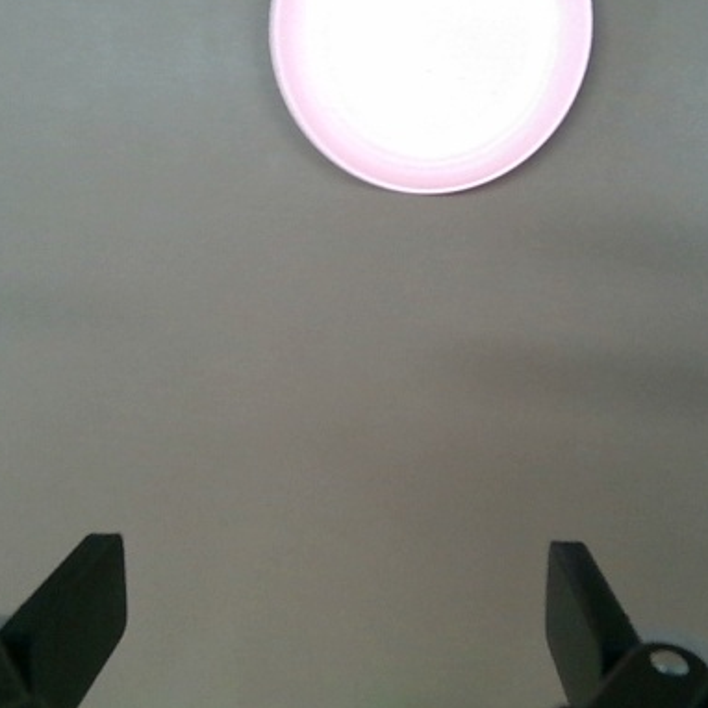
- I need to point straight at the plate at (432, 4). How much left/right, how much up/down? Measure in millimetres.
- right 42 millimetres / up 231 millimetres
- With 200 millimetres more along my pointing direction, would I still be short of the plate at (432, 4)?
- yep
